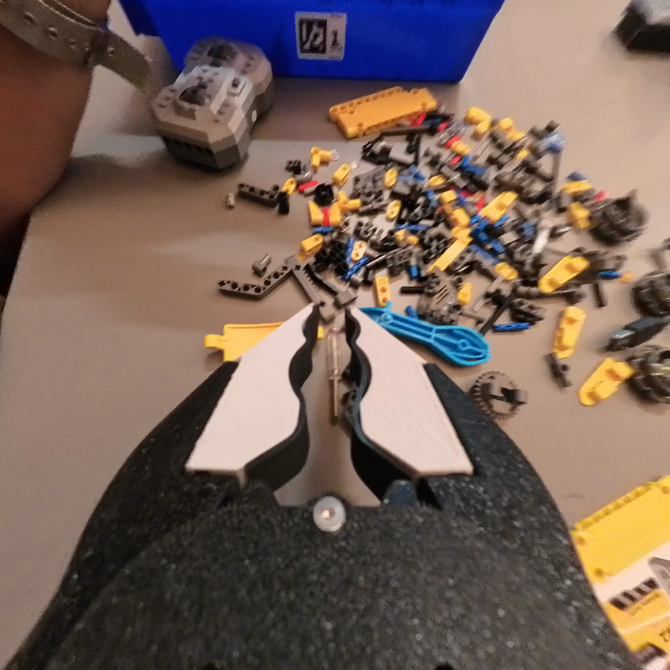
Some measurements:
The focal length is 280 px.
Of the spot at (246, 395) and the thin grey pin at pixel (333, 363), nearest the camera position is the spot at (246, 395).
Of the grey motor block at pixel (214, 108) and the spot at (2, 370), nearest the camera position is the spot at (2, 370).
Of the spot at (140, 470) and the spot at (178, 147), nearest the camera position is the spot at (140, 470).
Of the spot at (270, 221) and the spot at (180, 428), nearest the camera position is the spot at (180, 428).
The range from the camera to the spot at (434, 34) is twenty-three centimetres.
